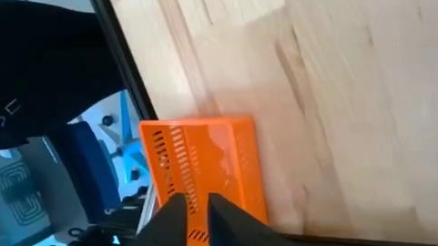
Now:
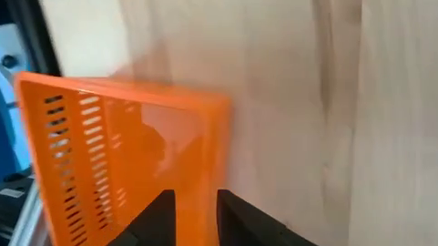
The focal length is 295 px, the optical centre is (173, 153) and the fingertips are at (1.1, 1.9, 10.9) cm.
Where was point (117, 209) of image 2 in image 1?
[200, 200]
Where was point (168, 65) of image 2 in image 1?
[216, 105]
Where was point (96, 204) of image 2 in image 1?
[186, 197]
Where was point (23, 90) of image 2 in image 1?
[142, 131]
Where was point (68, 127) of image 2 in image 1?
[166, 148]
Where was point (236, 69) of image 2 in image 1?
[251, 100]
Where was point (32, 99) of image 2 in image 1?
[146, 136]
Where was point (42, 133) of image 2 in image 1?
[154, 153]
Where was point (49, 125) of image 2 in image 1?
[156, 149]
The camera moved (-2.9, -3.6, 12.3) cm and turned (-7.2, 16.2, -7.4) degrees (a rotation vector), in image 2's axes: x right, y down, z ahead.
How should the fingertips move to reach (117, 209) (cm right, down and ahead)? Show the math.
Same point in image 1: (200, 200)
Lens distortion: small
Corrected for the turn = (200, 200) rotated by (7.2, -16.2, 7.4) degrees = (112, 161)
Disparity in y = 161 − 209 = -48 px
Pixels from centre = 161 − 153 = 8 px
Depth = (focal length × move down − pixels from centre × move ahead) ÷ disparity = (295 × (-3.6) − 8 × 12.3) ÷ (-48) = (-1062 − 98.4) ÷ (-48) = -1160.4 ÷ (-48) = 24.2 cm
Right of the camera = (x − centre x) × depth ÷ focal length = (117 − 173) × 24.2 ÷ 295 = -4.6 cm
Down from the camera = (y − centre y) × depth ÷ focal length = (209 − 153) × 24.2 ÷ 295 = 4.6 cm
Offset = (right, down, depth) − fingertips = (-4.6, 4.6, 24.2) − (1.1, 1.9, 10.9) = (-5.7, 2.7, 13.3) cm
Between the fingers? no
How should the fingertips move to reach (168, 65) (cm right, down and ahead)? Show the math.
Same point in image 1: (216, 105)
Lens distortion: small
Corrected for the turn = (216, 105) rotated by (7.2, -16.2, 7.4) degrees = (141, 67)
Disparity in x = 141 − 168 = -27 px
Pixels from centre = 141 − 173 = -32 px
Depth = (focal length × move right − pixels from centre × move ahead) ÷ disparity = (295 × (-2.9) − (-32) × 12.3) ÷ (-27) = (-855.5 − (-393.6)) ÷ (-27) = -461.9 ÷ (-27) = 17.1 cm
Right of the camera = (x − centre x) × depth ÷ focal length = (168 − 173) × 17.1 ÷ 295 = -0.3 cm
Down from the camera = (y − centre y) × depth ÷ focal length = (65 − 153) × 17.1 ÷ 295 = -5.1 cm
Offset = (right, down, depth) − fingertips = (-0.3, -5.1, 17.1) − (1.1, 1.9, 10.9) = (-1.4, -7.0, 6.2) cm
Between the fingers? no
